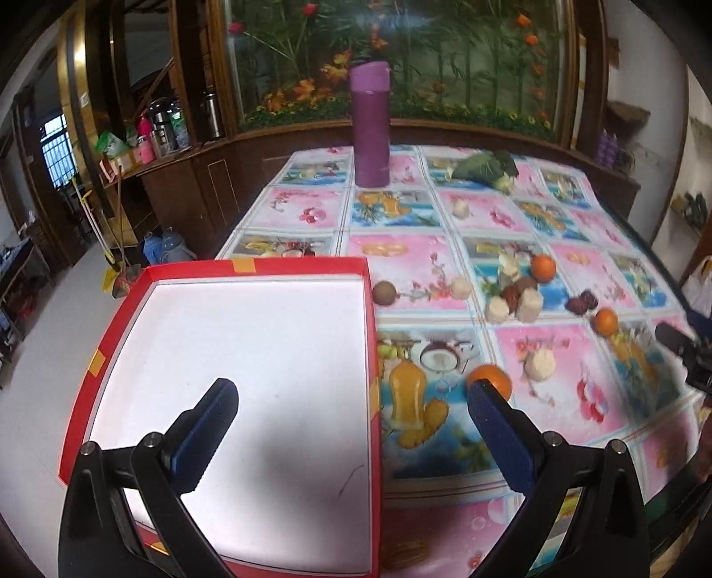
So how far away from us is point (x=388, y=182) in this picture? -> Roughly 18.0 inches.
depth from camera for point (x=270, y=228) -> 14.1 inches, roughly.
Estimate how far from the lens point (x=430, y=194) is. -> It's 16.8 inches away.
